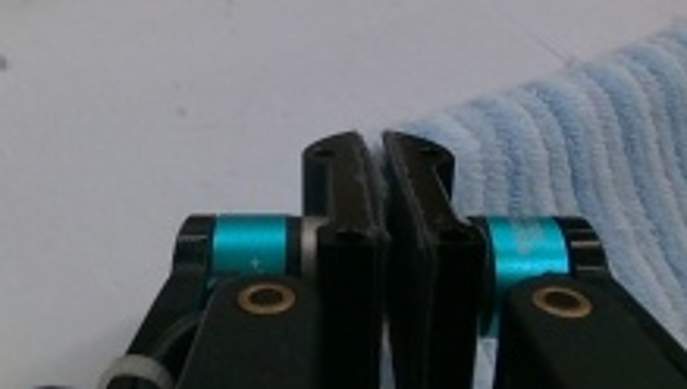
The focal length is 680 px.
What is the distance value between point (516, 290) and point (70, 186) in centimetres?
13.9

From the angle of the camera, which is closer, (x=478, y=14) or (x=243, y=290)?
(x=243, y=290)

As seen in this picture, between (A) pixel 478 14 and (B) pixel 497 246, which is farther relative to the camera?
(A) pixel 478 14

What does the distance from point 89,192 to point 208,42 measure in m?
0.08

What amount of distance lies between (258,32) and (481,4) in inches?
4.01

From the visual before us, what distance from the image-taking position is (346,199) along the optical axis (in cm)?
9.0

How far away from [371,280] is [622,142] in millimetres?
139

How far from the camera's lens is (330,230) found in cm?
8.4

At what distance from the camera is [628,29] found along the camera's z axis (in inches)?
11.75

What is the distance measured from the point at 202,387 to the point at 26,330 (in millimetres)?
111

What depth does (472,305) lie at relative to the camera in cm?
8.1

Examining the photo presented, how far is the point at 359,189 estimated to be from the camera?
93 mm

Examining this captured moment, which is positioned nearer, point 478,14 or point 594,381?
point 594,381

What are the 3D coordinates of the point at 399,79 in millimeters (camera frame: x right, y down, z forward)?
(20, -41, 241)

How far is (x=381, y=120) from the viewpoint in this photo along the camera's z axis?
0.736ft

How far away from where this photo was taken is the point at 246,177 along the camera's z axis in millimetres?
195

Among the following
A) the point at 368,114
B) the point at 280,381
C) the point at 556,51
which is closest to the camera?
the point at 280,381

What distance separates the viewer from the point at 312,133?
214 mm

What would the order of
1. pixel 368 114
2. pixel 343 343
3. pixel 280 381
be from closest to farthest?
pixel 280 381 < pixel 343 343 < pixel 368 114

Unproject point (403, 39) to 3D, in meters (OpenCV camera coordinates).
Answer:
(0.022, -0.059, 0.257)

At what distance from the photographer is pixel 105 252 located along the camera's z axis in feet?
0.56

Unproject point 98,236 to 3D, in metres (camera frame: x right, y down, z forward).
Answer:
(-0.063, 0.011, 0.171)

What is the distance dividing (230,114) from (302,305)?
0.487 ft
